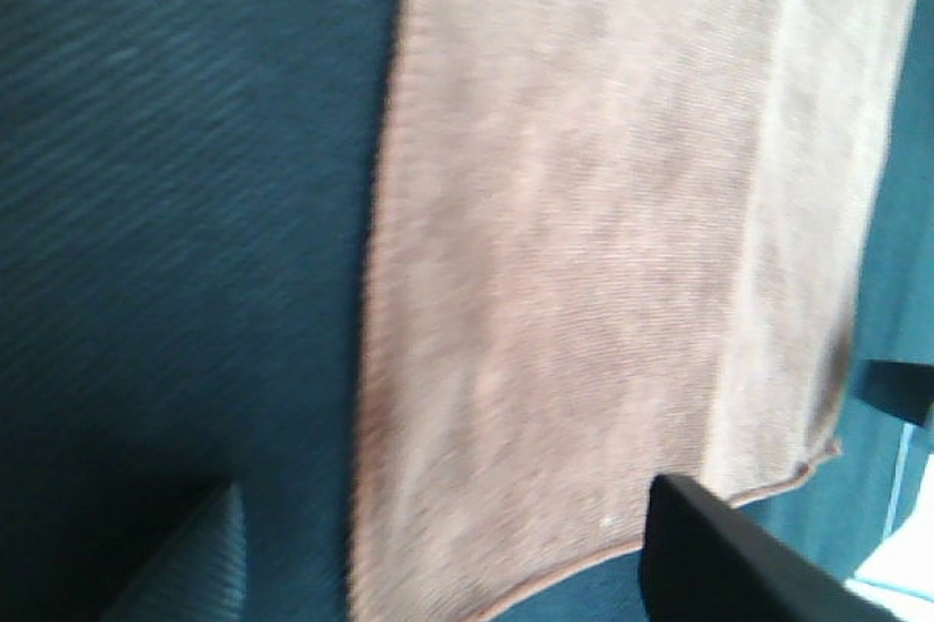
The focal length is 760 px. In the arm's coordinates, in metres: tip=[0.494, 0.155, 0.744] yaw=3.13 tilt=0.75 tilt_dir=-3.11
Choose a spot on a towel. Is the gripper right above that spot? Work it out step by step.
Towel: at (598, 304)
Spot straight below the gripper: (360, 482)
Offset right in the picture ≈ 0.078 m
Offset up in the picture ≈ 0.016 m
Picture right, in the arm's axes = (cos(yaw), sin(yaw)) = (cos(3.13), sin(3.13)) = (-1.000, 0.012)
Picture up, in the arm's axes = (-sin(yaw), cos(yaw)) = (-0.012, -1.000)
Move = offset right × picture right + offset up × picture up = 0.078 × (-1.000, 0.012) + 0.016 × (-0.012, -1.000) = (-0.078, -0.015) m
Target = tip + move = (0.494, 0.155) + (-0.078, -0.015) = (0.416, 0.140) m
Length of the move = √((-0.078)² + (-0.015)²) = 0.079 m
Lined up (within 0.02 m)? 0.079 ≥ 0.02, so no
